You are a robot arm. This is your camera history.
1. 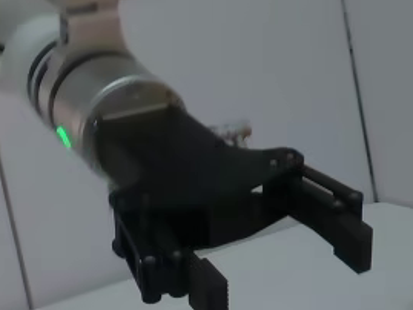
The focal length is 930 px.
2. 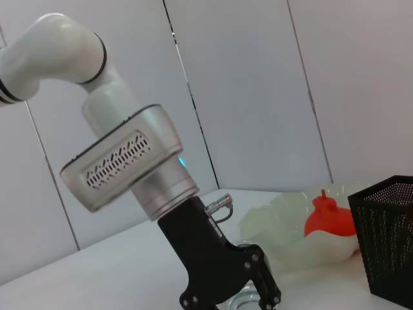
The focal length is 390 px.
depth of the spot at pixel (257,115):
89 centimeters
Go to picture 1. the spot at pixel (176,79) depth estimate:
99 centimeters
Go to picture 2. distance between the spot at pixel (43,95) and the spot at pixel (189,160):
39 centimeters
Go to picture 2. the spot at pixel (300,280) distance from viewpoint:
49 centimeters
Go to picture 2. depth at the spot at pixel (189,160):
107 centimeters
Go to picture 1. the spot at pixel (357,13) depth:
103 centimeters
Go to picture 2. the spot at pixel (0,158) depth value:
85 centimeters
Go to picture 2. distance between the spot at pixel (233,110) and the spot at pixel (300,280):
54 centimeters
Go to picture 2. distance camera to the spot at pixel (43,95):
89 centimeters
